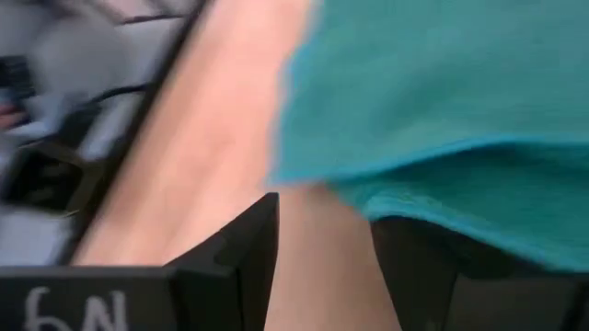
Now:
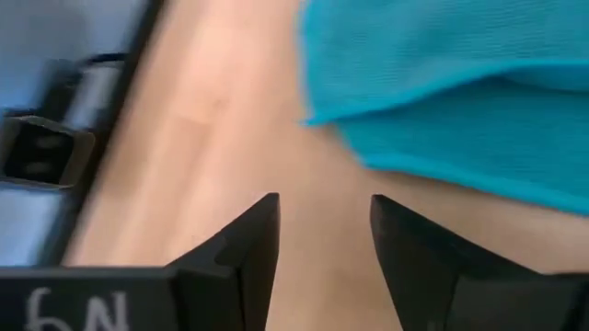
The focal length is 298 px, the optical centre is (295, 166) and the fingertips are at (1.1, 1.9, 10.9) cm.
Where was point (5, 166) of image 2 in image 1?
[10, 192]
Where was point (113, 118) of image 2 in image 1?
[125, 149]
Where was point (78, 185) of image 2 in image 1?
[83, 213]
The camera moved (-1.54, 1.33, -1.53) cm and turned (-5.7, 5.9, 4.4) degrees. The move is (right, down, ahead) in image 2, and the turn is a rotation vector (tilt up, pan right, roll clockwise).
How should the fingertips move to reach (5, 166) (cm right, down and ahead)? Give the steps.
Match in image 1: (10, 192)
Lens distortion: small
Corrected for the turn = (10, 192) rotated by (5.7, -5.9, -4.4) degrees = (-51, 189)
Disparity in x = -51 - 5 = -56 px
Pixels from centre = -51 - 295 = -346 px
Depth = (focal length × move right - pixels from centre × move ahead) / disparity = (298 × (-1.54) - (-346) × (-1.53)) / (-56) = (-458.92 - 529.38) / (-56) = -988.3 / (-56) = 17.6 cm
Right of the camera ≈ -17.4 cm
Down from the camera ≈ 0.0 cm
From the fingertips = (right, down, depth) - fingertips = (-17.4, 0.0, 17.6) - (1.1, 1.9, 10.9) = (-18.5, -1.9, 6.7) cm
If I closed now, would that point be between the fingertips? no
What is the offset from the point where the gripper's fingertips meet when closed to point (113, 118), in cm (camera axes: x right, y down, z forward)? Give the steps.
Match in image 1: (125, 149)
Lens distortion: small
Corrected for the turn = (125, 149) rotated by (5.7, -5.9, -4.4) degrees = (78, 132)
Disparity in x = 78 - 113 = -35 px
Pixels from centre = 78 - 295 = -217 px
Depth = (focal length × move right - pixels from centre × move ahead) / disparity = (298 × (-1.54) - (-217) × (-1.53)) / (-35) = (-458.92 - 332.01) / (-35) = -790.93 / (-35) = 22.6 cm
Right of the camera ≈ -14.0 cm
Down from the camera ≈ -3.7 cm
From the fingertips = (right, down, depth) - fingertips = (-14.0, -3.7, 22.6) - (1.1, 1.9, 10.9) = (-15.1, -5.6, 11.7) cm
If I closed now, would that point be between the fingertips? no
